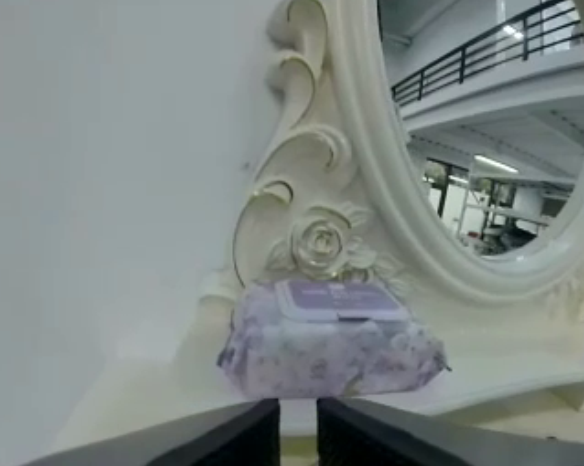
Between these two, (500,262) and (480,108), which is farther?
(480,108)

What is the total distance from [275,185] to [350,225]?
81 mm

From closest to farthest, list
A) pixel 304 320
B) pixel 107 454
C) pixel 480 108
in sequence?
pixel 107 454, pixel 304 320, pixel 480 108

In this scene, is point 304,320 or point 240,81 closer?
point 304,320

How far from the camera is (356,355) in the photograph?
0.583 ft

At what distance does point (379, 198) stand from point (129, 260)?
0.268 metres

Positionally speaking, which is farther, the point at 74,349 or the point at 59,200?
the point at 74,349

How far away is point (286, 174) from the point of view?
0.850 ft

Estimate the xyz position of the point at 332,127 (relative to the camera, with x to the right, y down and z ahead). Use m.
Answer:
(0.037, -0.098, 0.250)

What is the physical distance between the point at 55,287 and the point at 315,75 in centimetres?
37.0

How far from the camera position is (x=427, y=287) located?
11.76 inches

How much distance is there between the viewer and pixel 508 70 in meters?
2.845

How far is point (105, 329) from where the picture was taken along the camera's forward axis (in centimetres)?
28.8

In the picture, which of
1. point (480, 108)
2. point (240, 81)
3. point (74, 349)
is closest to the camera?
point (240, 81)

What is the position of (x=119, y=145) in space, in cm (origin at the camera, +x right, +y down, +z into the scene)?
(-17.0, -9.1, 25.0)

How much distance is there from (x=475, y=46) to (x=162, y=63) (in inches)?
215.37

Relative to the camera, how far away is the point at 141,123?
0.247 m

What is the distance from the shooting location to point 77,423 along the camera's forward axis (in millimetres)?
194

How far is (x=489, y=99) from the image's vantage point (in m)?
3.227

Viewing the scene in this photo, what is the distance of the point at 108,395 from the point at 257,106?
1.103 feet

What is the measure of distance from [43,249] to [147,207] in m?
0.152

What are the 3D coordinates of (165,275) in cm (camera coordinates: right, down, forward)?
(-13.6, 4.3, 27.9)

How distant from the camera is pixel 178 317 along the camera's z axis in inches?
11.46
